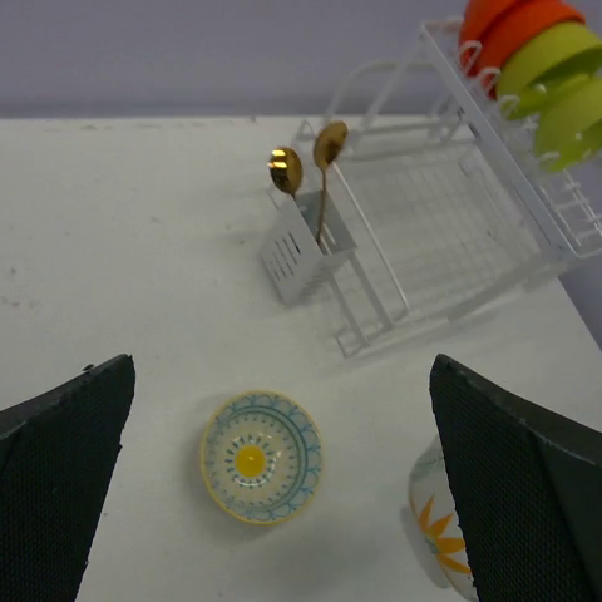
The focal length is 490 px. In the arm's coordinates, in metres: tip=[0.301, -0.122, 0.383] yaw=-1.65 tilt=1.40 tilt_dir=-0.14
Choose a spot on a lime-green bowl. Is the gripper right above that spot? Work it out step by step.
Lime-green bowl: pixel (593, 113)
Where the gripper would land: (149, 529)
Gap right in the image ≈ 0.310 m
Gap up in the image ≈ 0.323 m
Image right, in the arm's axes = (cos(yaw), sin(yaw)) = (cos(-1.65), sin(-1.65)) = (-0.079, -0.997)
Image up, in the arm's axes = (-sin(yaw), cos(yaw)) = (0.997, -0.079)
Move = gap right * image right + gap up * image up = 0.310 * (-0.079, -0.997) + 0.323 * (0.997, -0.079) = (0.298, -0.335) m
Target = tip + move = (0.301, -0.122) + (0.298, -0.335) = (0.599, -0.457) m
Length of the move = sqrt(0.298^2 + (-0.335)^2) = 0.448 m
Lined up (within 0.02 m)? 0.448 >= 0.02, so no
